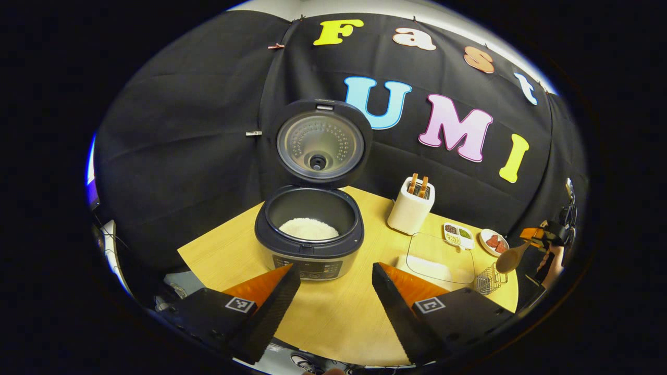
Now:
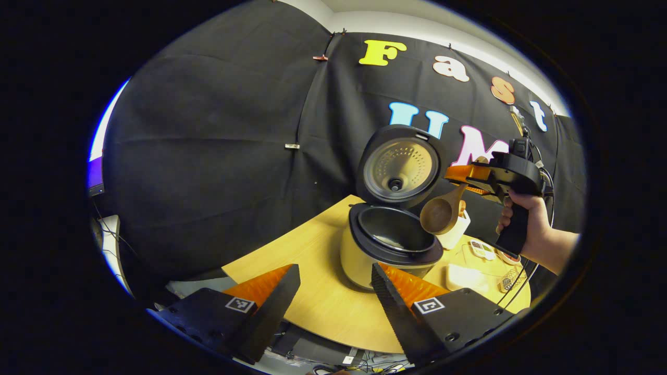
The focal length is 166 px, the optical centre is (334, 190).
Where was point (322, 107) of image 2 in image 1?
[280, 92]
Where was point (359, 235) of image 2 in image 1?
[261, 222]
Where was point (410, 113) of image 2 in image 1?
[368, 86]
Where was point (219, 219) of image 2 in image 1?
[193, 209]
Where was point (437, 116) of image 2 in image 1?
[398, 86]
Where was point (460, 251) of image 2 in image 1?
[428, 237]
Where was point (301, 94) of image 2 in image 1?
[257, 83]
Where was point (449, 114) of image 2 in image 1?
[413, 83]
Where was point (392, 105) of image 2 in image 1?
[347, 80]
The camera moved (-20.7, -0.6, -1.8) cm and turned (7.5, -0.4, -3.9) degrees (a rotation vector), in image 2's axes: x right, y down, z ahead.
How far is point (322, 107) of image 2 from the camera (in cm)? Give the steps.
In image 1: (280, 92)
Lens distortion: too large to triangulate
Depth by eye: about 91.0 cm
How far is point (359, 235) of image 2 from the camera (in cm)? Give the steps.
In image 1: (261, 222)
Lens distortion: too large to triangulate
Depth by eye: about 32.9 cm
